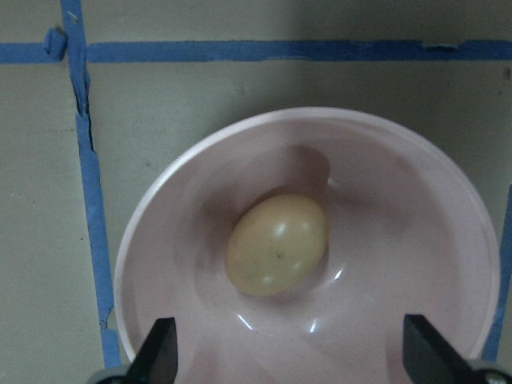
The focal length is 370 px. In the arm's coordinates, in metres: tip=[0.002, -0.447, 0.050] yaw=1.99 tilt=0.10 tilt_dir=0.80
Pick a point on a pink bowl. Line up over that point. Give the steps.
Pink bowl: at (413, 250)
Where the gripper would land: (276, 270)
Gap right in the picture ≈ 0.064 m
Gap up in the picture ≈ 0.024 m
Picture right, in the arm's axes = (cos(yaw), sin(yaw)) = (cos(1.99), sin(1.99)) = (-0.407, 0.913)
Picture up, in the arm's axes = (-sin(yaw), cos(yaw)) = (-0.913, -0.407)
Move = gap right * picture right + gap up * picture up = 0.064 * (-0.407, 0.913) + 0.024 * (-0.913, -0.407) = (-0.048, 0.049) m
Target = tip + move = (0.002, -0.447) + (-0.048, 0.049) = (-0.046, -0.398) m
Distance to move = sqrt((-0.048)^2 + 0.049^2) = 0.069 m
Lined up before the move (within 0.02 m)? 0.069 >= 0.02, so no
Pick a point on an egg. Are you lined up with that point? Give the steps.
Egg: at (278, 242)
Where the gripper would land: (276, 270)
Gap right in the picture ≈ -0.002 m
Gap up in the picture ≈ 0.032 m
Picture right, in the arm's axes = (cos(yaw), sin(yaw)) = (cos(1.99), sin(1.99)) = (-0.407, 0.913)
Picture up, in the arm's axes = (-sin(yaw), cos(yaw)) = (-0.913, -0.407)
Move = gap right * picture right + gap up * picture up = -0.002 * (-0.407, 0.913) + 0.032 * (-0.913, -0.407) = (-0.028, -0.015) m
Target = tip + move = (0.002, -0.447) + (-0.028, -0.015) = (-0.026, -0.462) m
Distance to move = sqrt((-0.028)^2 + (-0.015)^2) = 0.032 m
Lined up (within 0.02 m)? 0.032 >= 0.02, so no
